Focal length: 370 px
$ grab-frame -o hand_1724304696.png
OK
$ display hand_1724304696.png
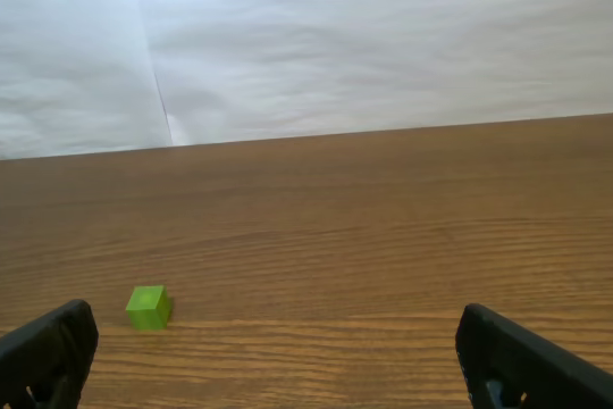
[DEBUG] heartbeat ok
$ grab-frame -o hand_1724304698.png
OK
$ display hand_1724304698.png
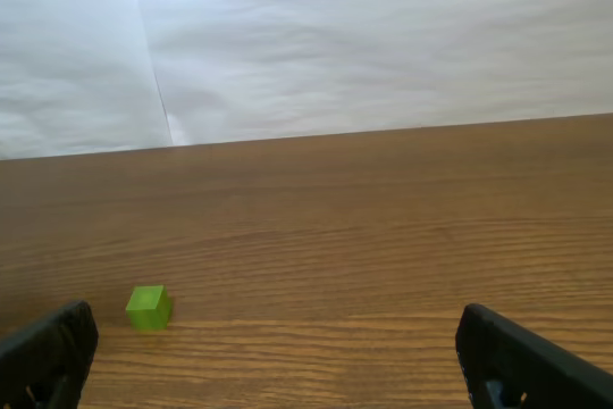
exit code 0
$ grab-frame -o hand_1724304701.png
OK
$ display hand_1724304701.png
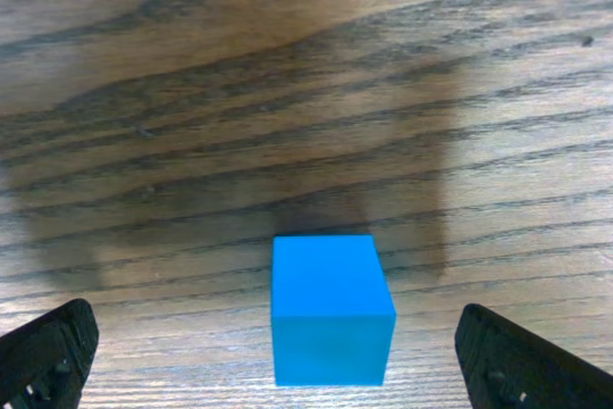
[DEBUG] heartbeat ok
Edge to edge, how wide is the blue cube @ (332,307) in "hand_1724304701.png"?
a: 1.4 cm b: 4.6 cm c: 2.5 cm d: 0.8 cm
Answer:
c
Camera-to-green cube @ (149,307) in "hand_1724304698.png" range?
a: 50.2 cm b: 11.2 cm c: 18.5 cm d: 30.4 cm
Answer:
d
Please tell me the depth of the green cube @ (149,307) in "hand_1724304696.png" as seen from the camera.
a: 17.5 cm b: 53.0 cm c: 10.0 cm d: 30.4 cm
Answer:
d
